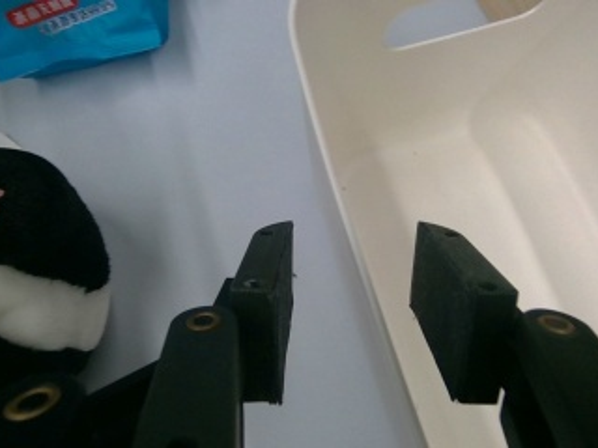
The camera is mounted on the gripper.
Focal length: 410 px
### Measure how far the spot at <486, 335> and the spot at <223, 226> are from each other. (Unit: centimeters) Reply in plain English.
The distance of the spot at <486, 335> from the spot at <223, 226> is about 21.0cm.

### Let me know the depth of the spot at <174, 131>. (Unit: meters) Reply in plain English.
The distance from the camera to the spot at <174, 131> is 0.285m.

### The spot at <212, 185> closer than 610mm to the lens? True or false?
true

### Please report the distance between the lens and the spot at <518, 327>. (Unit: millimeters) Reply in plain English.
The range from the camera to the spot at <518, 327> is 68mm.

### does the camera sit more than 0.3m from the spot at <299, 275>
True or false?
false

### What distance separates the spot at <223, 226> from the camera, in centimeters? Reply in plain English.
The z-distance from the camera to the spot at <223, 226> is 26.4cm.

